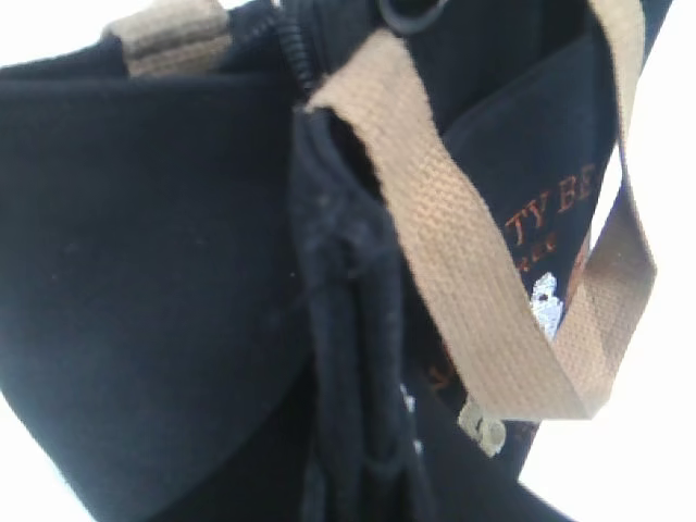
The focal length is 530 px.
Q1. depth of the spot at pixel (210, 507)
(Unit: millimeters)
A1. 63 millimetres.

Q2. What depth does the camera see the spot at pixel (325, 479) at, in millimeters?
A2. 71 millimetres.

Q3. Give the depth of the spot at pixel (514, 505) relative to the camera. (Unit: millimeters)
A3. 65 millimetres.

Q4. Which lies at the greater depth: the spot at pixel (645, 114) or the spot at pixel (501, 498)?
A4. The spot at pixel (645, 114).

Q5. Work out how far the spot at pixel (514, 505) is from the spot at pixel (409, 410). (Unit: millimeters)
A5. 26 millimetres.

